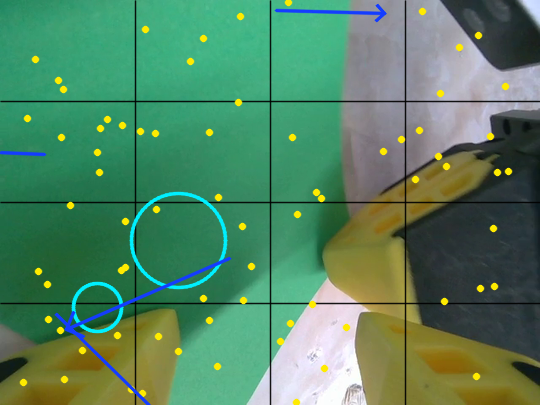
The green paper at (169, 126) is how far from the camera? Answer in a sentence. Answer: The green paper at (169, 126) lies at roughly 3.6 in from the camera.
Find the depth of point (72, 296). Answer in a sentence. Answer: Looking through the camera, point (72, 296) is about 3.1 in away.
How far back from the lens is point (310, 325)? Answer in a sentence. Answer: In camera coordinates, point (310, 325) has a depth of 5.3 in.
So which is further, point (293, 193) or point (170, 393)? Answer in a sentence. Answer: Between point (293, 193) and point (170, 393), the more distant from the lens is point (293, 193).
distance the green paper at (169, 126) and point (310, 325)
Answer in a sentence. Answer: The estimated distance from point (310, 325) to the green paper at (169, 126) is 3.7 in.
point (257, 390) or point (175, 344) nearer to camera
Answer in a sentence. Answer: Looking at point (257, 390) and point (175, 344), what sits nearer the lens is point (175, 344).
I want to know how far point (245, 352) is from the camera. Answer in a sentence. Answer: From the look of it, point (245, 352) is 4.5 in from the camera.
